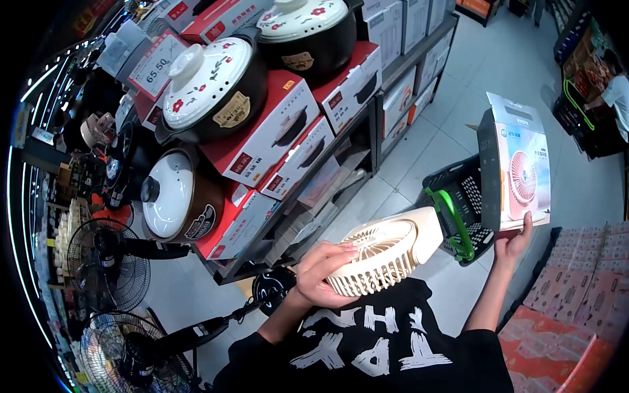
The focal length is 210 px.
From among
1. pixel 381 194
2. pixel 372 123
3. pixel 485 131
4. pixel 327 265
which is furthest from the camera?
pixel 381 194

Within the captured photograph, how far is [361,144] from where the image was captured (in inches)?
37.12

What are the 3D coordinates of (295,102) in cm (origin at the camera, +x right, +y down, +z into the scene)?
(-3.8, -18.0, 37.6)

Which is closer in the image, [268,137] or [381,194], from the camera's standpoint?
[268,137]

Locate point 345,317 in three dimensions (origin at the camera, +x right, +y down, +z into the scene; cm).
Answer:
(4.9, 20.3, 30.8)

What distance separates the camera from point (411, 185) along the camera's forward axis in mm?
1356

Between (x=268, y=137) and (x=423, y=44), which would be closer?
(x=268, y=137)

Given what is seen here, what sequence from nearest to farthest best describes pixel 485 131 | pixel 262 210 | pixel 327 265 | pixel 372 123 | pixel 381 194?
pixel 327 265
pixel 485 131
pixel 262 210
pixel 372 123
pixel 381 194

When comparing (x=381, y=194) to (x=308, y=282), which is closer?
(x=308, y=282)

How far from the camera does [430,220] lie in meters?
0.298

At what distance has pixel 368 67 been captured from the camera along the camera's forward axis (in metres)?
0.454

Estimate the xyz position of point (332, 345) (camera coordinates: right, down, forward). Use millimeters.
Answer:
(21, 201, 232)

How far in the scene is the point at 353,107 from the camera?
1.763ft

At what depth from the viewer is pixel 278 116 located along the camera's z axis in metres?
0.371

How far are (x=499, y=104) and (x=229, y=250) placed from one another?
0.765 metres

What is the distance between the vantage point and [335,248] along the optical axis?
286mm

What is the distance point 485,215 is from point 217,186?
60.4 cm

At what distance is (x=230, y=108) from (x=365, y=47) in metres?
0.372

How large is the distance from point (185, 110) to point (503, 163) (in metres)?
0.567

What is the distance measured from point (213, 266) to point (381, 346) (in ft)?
1.938

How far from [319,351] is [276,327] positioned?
5.29 inches

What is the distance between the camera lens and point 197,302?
1880mm

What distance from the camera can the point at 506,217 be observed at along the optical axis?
0.932 feet
